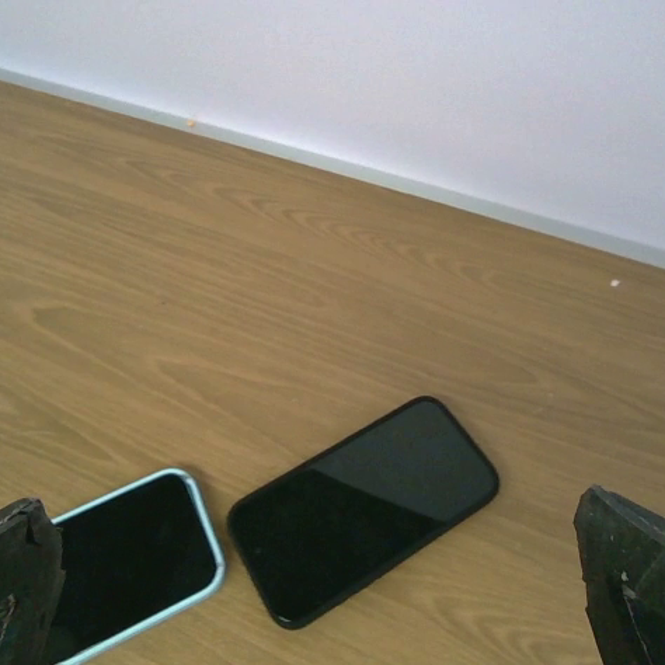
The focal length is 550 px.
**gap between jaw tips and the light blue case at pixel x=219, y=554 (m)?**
0.224 metres.

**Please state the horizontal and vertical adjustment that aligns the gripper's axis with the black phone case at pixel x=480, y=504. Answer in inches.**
Right 3.6 inches, then down 5.8 inches.

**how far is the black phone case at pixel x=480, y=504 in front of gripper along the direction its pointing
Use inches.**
6.5 inches.

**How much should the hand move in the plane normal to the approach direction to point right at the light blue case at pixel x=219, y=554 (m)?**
Left 0.053 metres, then down 0.164 metres.

